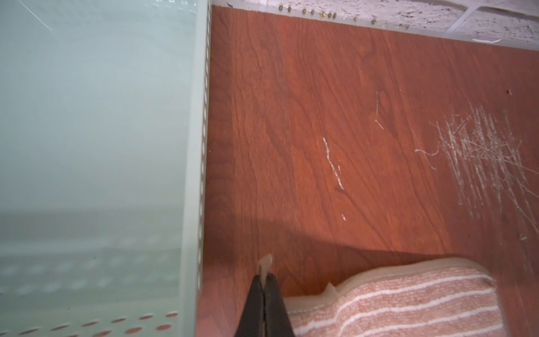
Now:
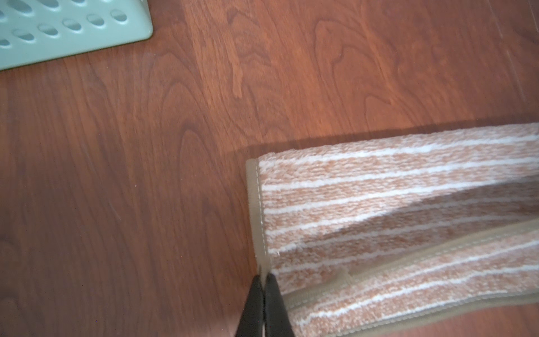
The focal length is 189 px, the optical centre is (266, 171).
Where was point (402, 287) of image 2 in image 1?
out of view
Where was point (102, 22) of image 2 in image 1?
[150, 316]
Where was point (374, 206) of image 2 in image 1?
out of view
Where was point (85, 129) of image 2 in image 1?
out of view
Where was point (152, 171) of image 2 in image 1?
out of view
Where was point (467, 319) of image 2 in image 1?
out of view
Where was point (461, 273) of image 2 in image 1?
out of view
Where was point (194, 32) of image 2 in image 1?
[240, 293]
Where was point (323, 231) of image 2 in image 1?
out of view
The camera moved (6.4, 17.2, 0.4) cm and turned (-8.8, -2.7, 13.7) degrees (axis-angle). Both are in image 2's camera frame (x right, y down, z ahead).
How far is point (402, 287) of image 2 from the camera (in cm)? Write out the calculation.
Same point in image 1: out of view, so can't triangulate
Depth by eye ≈ 11.8 cm
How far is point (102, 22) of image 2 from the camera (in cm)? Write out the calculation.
Same point in image 1: (150, 316)
Lens distortion: small, but non-square pixels can throw off triangulation
Depth by eye ≈ 12.7 cm
